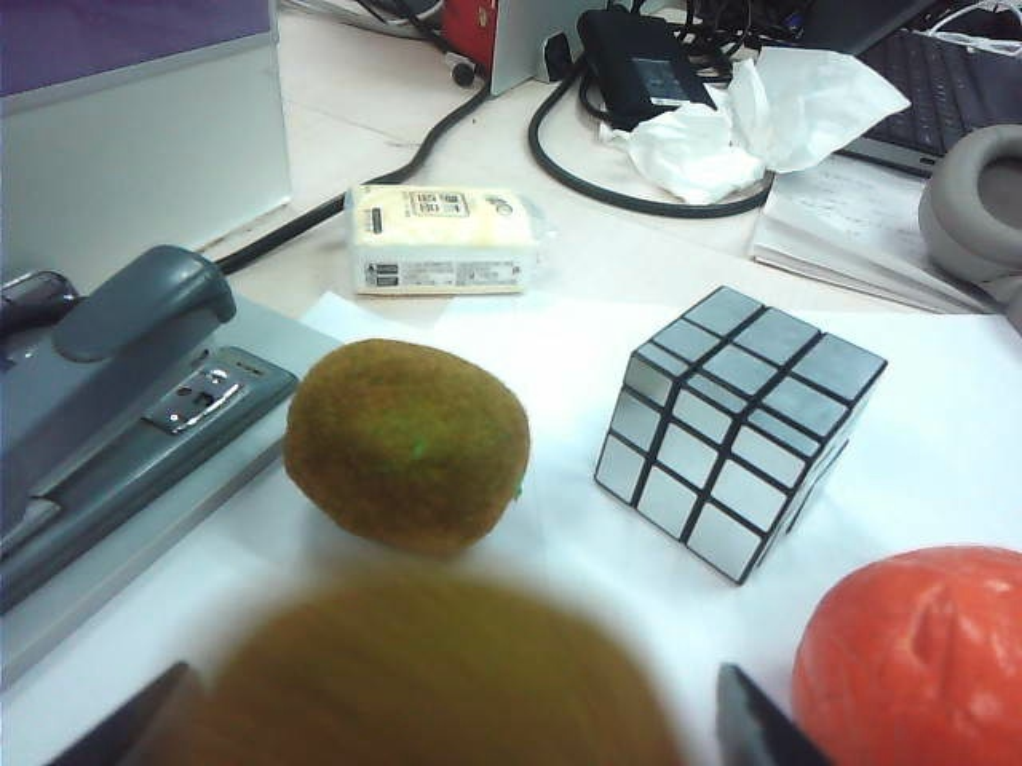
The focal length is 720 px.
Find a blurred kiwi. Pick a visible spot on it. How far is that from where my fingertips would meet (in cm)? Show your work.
Where the fingertips would meet: pixel (453, 675), depth ≈ 9.5 cm
Blurred kiwi: pixel (433, 672), depth ≈ 18.6 cm
Ahead = object depth - fingertip depth = 18.6 - 9.5 = 9.1 cm
Right of the fingertips ≈ -1.4 cm
Down from the fingertips ≈ 3.6 cm
Total distance = √(ahead² + right² + down²) = √(9.1² + (-1.4)² + 3.6²) = 9.9 cm
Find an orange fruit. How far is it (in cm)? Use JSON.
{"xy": [919, 655], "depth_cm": 13.8}
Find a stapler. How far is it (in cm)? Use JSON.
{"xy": [112, 401], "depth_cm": 19.5}
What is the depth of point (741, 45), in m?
0.626
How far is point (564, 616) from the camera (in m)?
0.205
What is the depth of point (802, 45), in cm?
60.5
